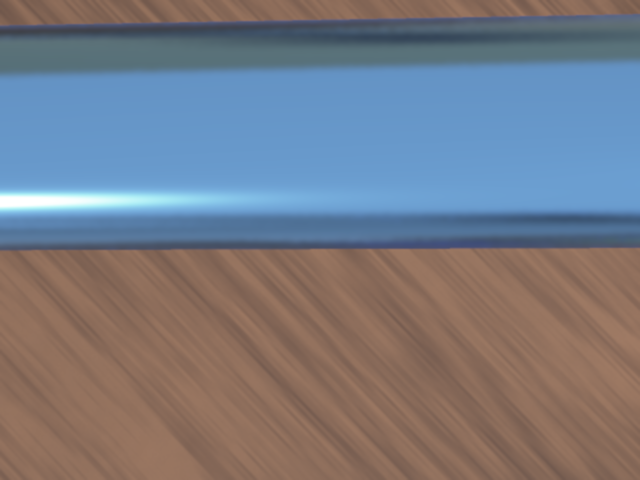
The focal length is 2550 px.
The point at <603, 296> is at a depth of 117.2 cm.
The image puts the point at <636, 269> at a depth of 117.6 cm.
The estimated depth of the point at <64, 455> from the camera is 113.9 cm.
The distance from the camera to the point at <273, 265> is 116.6 cm.
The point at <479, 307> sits 116.7 cm from the camera.
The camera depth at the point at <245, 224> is 64.0 cm.
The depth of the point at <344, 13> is 119.7 cm.
